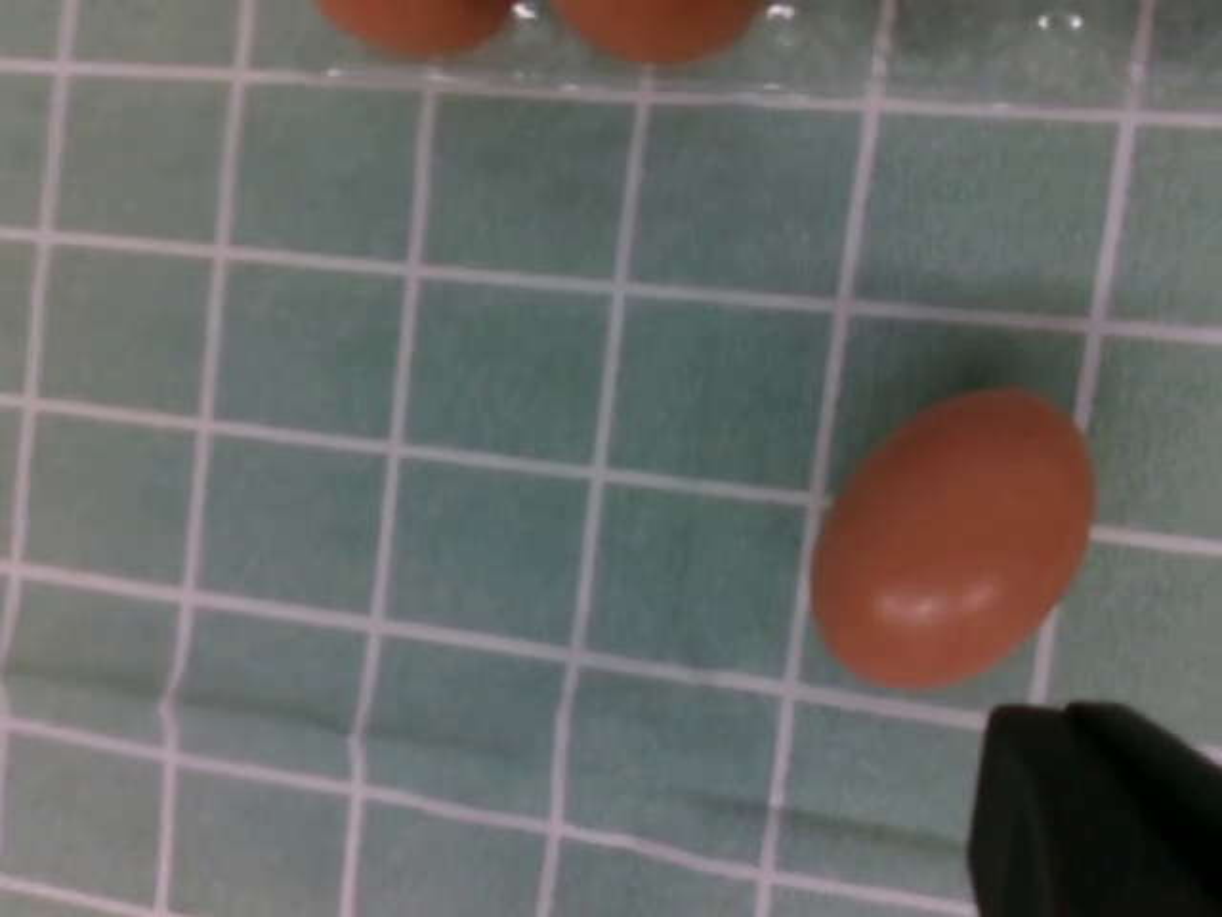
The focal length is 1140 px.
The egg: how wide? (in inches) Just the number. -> 1.8
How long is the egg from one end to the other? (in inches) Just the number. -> 2.5
